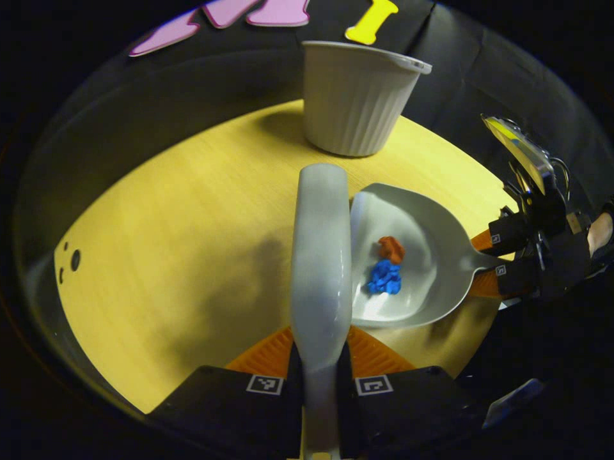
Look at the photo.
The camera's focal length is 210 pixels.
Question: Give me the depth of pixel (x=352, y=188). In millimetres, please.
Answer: 319mm

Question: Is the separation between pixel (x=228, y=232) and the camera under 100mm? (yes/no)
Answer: No

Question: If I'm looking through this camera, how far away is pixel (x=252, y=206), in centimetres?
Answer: 30.1cm

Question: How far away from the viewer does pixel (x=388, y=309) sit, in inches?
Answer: 8.2in

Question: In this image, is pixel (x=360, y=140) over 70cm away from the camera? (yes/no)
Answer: No

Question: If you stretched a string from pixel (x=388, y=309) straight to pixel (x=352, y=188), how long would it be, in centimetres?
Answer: 21.4cm

